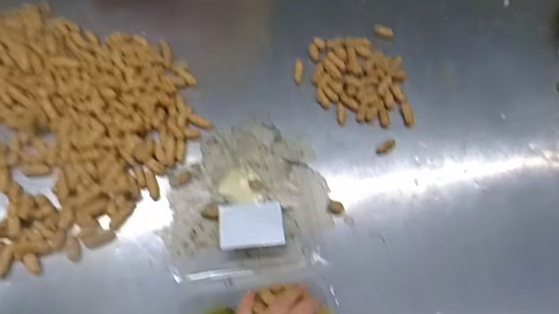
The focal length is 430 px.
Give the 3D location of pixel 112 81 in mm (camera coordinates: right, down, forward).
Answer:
(-245, -112, 639)

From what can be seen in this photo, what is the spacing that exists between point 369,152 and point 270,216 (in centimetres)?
17.5

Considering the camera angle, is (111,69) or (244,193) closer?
(244,193)

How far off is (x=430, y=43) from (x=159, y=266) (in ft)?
1.743

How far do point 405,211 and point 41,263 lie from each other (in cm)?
46.9

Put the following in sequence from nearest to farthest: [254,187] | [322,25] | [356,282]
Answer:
1. [356,282]
2. [254,187]
3. [322,25]

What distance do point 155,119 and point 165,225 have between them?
15.4cm

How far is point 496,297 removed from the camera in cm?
53.3

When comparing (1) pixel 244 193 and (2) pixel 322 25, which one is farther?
(2) pixel 322 25

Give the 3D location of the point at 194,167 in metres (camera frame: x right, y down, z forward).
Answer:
(-0.118, 0.014, 0.604)

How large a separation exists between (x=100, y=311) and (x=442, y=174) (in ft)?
1.564

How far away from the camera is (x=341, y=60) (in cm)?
67.9

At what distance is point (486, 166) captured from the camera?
609 mm

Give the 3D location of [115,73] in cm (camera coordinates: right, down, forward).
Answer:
(-24.4, -12.5, 64.9)

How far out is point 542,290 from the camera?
1.766ft

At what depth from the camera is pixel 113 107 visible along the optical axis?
2.054 ft

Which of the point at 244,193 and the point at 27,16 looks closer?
the point at 244,193

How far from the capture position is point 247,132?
63.4 centimetres

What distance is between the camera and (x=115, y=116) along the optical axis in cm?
60.7

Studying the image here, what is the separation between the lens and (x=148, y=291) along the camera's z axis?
0.528m

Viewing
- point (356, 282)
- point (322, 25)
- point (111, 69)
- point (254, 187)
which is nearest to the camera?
point (356, 282)

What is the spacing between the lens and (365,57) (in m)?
0.682

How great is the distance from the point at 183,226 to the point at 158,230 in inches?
1.30
